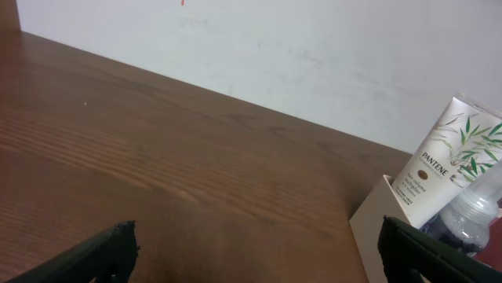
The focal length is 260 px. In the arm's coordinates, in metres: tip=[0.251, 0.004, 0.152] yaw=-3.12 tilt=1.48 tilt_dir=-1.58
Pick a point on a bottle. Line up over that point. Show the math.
Bottle: at (457, 226)
Spot straight below the gripper: below the image
Error right in the image ≈ 0.243 m
Error up in the image ≈ 0.113 m
Image right, in the arm's axes = (cos(yaw), sin(yaw)) = (cos(-3.12), sin(-3.12)) = (-1.000, -0.022)
Image up, in the arm's axes = (-sin(yaw), cos(yaw)) = (0.022, -1.000)
Move = error right × image right + error up × image up = 0.243 × (-1.000, -0.022) + 0.113 × (0.022, -1.000) = (-0.241, -0.118) m
Goal = tip + move = (0.251, 0.004) + (-0.241, -0.118) = (0.010, -0.114) m
Length of the move = √((-0.241)² + (-0.118)²) = 0.268 m
Lined up to begin with (within 0.02 m)? 0.268 ≥ 0.02, so no
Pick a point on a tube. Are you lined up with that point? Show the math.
Tube: at (459, 152)
Spot straight below the gripper: below the image
Error right in the image ≈ 0.209 m
Error up in the image ≈ 0.141 m
Image right, in the arm's axes = (cos(yaw), sin(yaw)) = (cos(-3.12), sin(-3.12)) = (-1.000, -0.022)
Image up, in the arm's axes = (-sin(yaw), cos(yaw)) = (0.022, -1.000)
Move = error right × image right + error up × image up = 0.209 × (-1.000, -0.022) + 0.141 × (0.022, -1.000) = (-0.206, -0.146) m
Goal = tip + move = (0.251, 0.004) + (-0.206, -0.146) = (0.045, -0.142) m
Length of the move = √((-0.206)² + (-0.146)²) = 0.252 m
Lined up (within 0.02 m)? 0.252 ≥ 0.02, so no
